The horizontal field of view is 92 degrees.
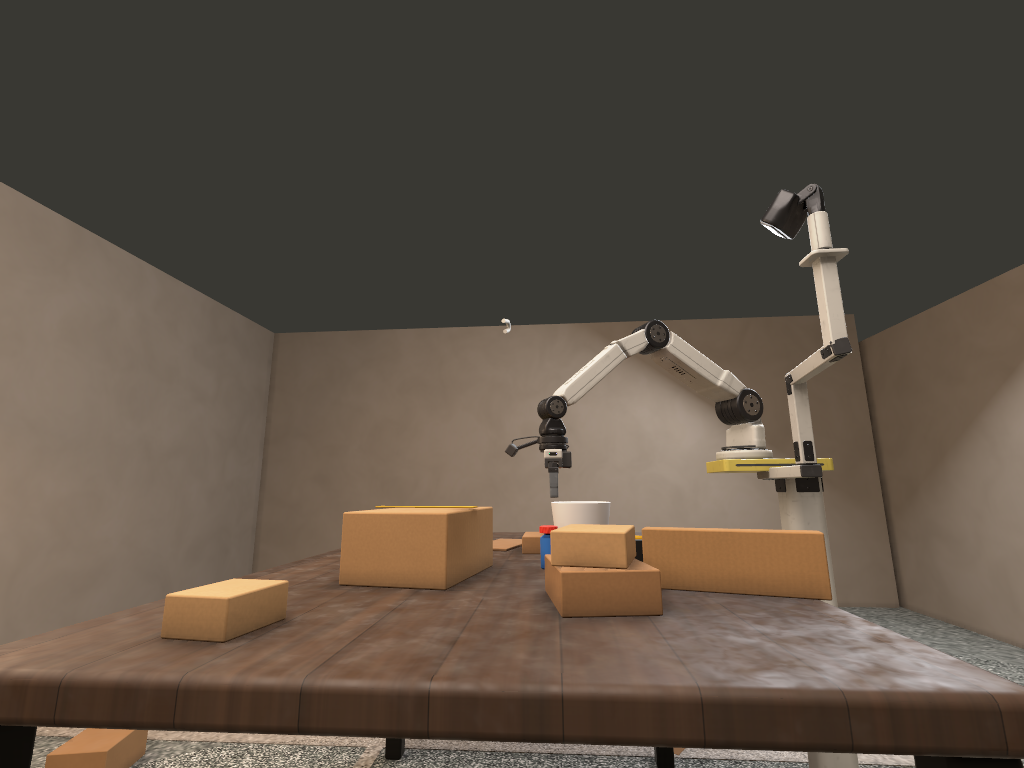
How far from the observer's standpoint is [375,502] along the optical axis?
443.9cm

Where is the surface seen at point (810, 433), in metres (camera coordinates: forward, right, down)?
(1.083, 0.652, 0.108)

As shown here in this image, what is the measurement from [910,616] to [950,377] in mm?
1784

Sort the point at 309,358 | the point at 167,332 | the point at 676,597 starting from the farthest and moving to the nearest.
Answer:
1. the point at 309,358
2. the point at 167,332
3. the point at 676,597

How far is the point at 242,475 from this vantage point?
4304 mm

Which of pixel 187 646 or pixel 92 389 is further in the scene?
pixel 92 389

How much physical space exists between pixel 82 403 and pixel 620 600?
340.9 cm

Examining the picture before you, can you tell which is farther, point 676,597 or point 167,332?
point 167,332

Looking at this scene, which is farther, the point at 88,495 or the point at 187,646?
the point at 88,495

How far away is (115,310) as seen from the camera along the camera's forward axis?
10.113 feet

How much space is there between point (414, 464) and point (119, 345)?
2.31 metres

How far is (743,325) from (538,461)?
2.23 m

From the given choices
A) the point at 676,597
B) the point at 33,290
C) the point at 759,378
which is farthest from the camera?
the point at 759,378

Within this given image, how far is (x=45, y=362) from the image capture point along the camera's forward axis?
264.8cm

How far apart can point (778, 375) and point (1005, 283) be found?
161.2 centimetres

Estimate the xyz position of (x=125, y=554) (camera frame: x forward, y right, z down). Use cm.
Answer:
(311.3, -242.6, 107.0)

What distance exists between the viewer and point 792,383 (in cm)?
110.2

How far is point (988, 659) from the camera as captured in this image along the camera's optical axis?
2756 mm

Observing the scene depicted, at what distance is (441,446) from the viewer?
14.742 feet

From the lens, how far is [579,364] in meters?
4.54

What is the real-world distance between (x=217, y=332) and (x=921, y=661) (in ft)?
14.95

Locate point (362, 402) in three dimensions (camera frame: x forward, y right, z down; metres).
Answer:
(4.639, -1.398, 0.173)

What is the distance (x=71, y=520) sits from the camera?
2.77m
